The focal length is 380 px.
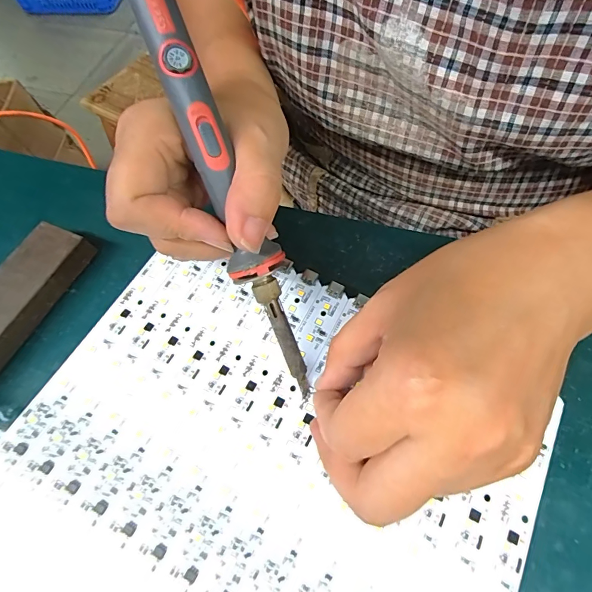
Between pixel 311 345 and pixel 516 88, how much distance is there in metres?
0.16

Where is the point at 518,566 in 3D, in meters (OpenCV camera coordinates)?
(0.097, 0.114, 0.168)

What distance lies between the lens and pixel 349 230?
0.821 ft

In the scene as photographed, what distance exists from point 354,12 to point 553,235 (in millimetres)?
141

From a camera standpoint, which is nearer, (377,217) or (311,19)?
(311,19)

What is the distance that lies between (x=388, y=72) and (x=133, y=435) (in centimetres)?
22.7

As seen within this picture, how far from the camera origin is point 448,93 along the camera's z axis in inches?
6.48

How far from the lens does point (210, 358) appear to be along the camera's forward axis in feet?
0.72

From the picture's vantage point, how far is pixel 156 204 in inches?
6.33

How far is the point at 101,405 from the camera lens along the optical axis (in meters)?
0.22

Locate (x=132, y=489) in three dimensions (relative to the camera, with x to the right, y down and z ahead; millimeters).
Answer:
(-74, 87, 201)

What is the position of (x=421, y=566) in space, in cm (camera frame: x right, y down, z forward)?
(5.6, 11.4, 17.4)

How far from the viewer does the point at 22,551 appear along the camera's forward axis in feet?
0.65

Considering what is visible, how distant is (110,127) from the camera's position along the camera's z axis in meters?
0.71

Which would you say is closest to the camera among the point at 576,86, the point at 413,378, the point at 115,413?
the point at 413,378

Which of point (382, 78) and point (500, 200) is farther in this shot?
point (500, 200)

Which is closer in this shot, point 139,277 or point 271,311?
point 271,311

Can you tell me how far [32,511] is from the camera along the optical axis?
0.20m

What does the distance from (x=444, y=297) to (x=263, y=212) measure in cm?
8.2

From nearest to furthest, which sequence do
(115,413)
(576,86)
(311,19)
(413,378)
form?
1. (413,378)
2. (576,86)
3. (311,19)
4. (115,413)

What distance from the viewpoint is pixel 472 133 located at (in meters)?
0.17

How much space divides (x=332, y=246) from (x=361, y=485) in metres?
0.14

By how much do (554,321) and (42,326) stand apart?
0.882ft
